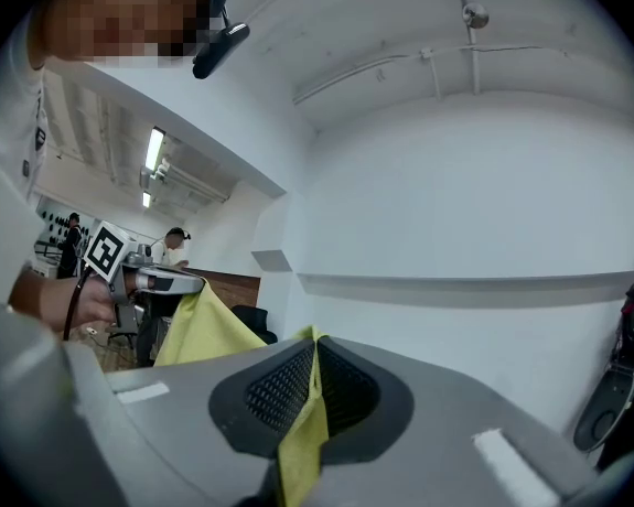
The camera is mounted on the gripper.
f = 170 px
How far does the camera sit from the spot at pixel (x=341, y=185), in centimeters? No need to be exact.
Estimated at 125 cm.
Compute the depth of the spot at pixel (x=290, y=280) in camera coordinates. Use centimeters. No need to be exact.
Maybe 124 cm.
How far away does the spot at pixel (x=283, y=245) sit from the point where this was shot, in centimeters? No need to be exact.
Approximately 119 cm.
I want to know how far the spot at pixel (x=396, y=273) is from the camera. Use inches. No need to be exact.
I'd estimate 33 in.
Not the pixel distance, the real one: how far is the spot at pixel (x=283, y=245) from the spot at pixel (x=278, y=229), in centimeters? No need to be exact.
Straight line: 15 cm.
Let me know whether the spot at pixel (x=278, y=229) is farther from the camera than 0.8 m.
yes
